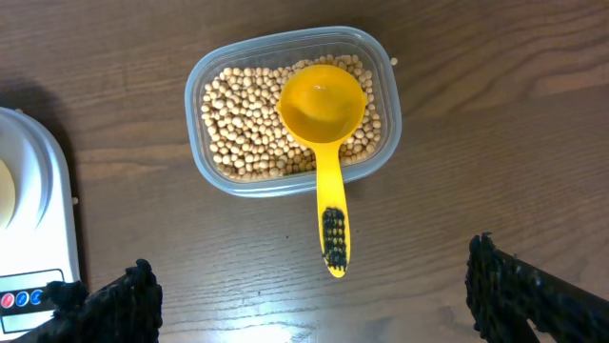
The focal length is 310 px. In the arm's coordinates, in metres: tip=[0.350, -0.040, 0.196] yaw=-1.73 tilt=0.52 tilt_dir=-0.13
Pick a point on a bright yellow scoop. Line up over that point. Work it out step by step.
Bright yellow scoop: at (322, 100)
Where the gripper would land: (304, 225)
Offset right in the image ≈ 0.013 m
Offset up in the image ≈ 0.105 m
Image right, in the arm's axes = (cos(yaw), sin(yaw)) = (cos(-1.73), sin(-1.73)) = (-0.159, -0.987)
Image up, in the arm's axes = (-sin(yaw), cos(yaw)) = (0.987, -0.159)
Move = offset right × image right + offset up × image up = 0.013 × (-0.159, -0.987) + 0.105 × (0.987, -0.159) = (0.102, -0.030) m
Target = tip + move = (0.350, -0.040) + (0.102, -0.030) = (0.452, -0.070) m
Distance to move = √(0.102² + (-0.030)²) = 0.106 m
Lined up to begin with (within 0.02 m)? 0.106 ≥ 0.02, so no
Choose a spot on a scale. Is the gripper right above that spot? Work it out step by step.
Scale: at (39, 199)
Where the gripper would land: (304, 225)
Offset right in the image ≈ -0.239 m
Offset up in the image ≈ 0.023 m
Image right, in the arm's axes = (cos(yaw), sin(yaw)) = (cos(-1.73), sin(-1.73)) = (-0.159, -0.987)
Image up, in the arm's axes = (-sin(yaw), cos(yaw)) = (0.987, -0.159)
Move = offset right × image right + offset up × image up = -0.239 × (-0.159, -0.987) + 0.023 × (0.987, -0.159) = (0.061, 0.232) m
Target = tip + move = (0.350, -0.040) + (0.061, 0.232) = (0.411, 0.192) m
Distance to move = √(0.061² + 0.232²) = 0.240 m
Lined up (within 0.02 m)? 0.240 ≥ 0.02, so no
